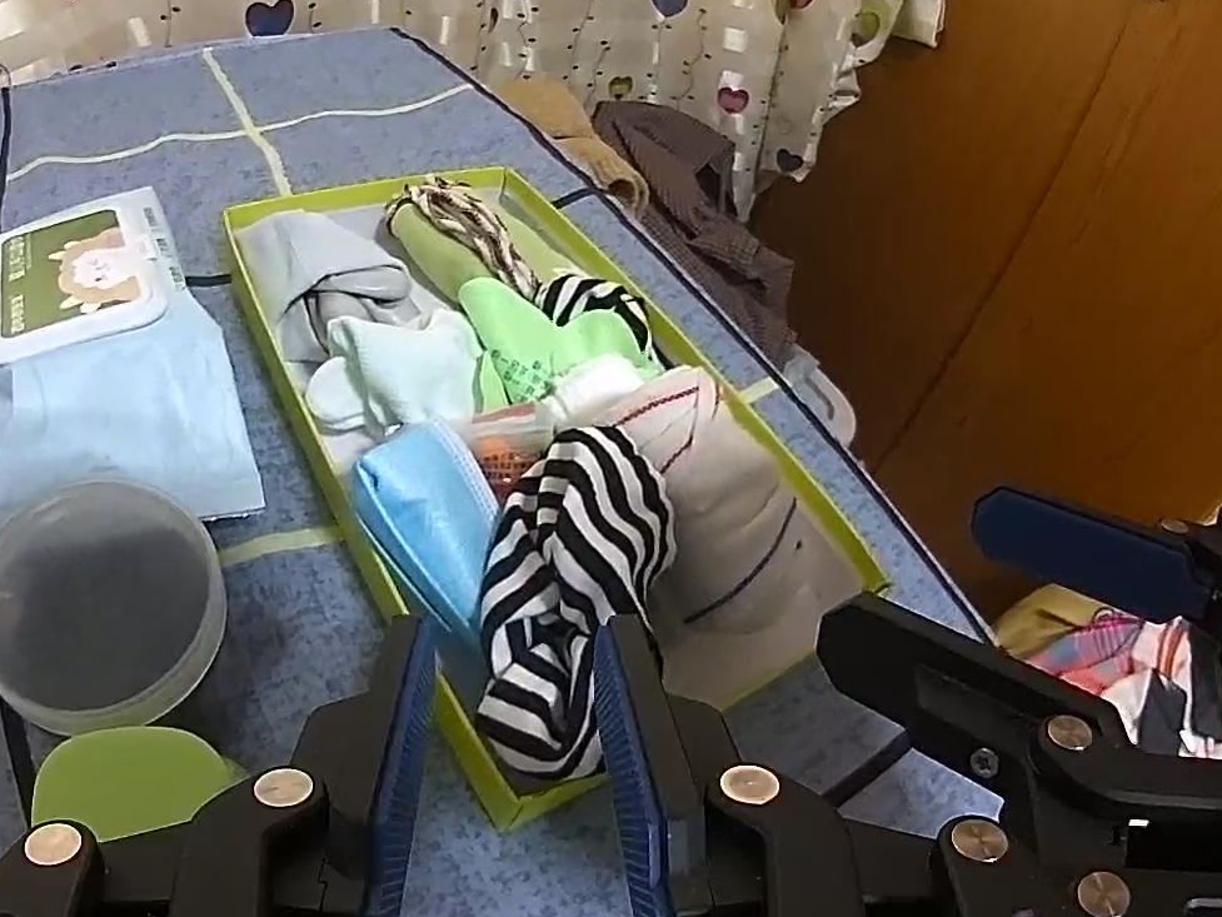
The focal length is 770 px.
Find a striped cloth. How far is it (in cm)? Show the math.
Location: (584, 533)
Opposite edges: (506, 769), (622, 432)
Size in pixels = sqrt((622 - 506)**2 + (769 - 432)**2) = 356 px
Physical size ~ 9.6 cm
Distance from the camera = focal length * physical size / size in pixels = 770 * 9.6 / 356 = 20.8 cm
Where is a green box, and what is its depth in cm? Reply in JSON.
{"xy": [563, 234], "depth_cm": 36.3}
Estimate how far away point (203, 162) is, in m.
0.412
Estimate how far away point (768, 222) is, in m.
1.099
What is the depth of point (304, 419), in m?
0.253
